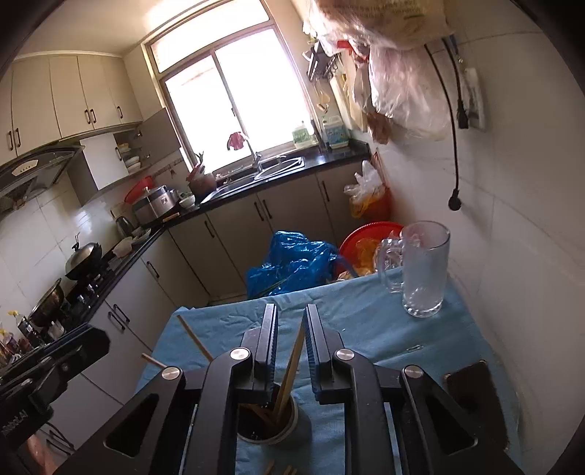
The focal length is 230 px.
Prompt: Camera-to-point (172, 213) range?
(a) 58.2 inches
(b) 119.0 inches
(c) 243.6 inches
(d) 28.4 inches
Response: (a) 58.2 inches

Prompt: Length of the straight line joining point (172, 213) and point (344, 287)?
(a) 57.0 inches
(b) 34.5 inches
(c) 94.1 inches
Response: (a) 57.0 inches

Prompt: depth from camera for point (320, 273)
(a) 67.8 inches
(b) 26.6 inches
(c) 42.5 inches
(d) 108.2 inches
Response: (b) 26.6 inches

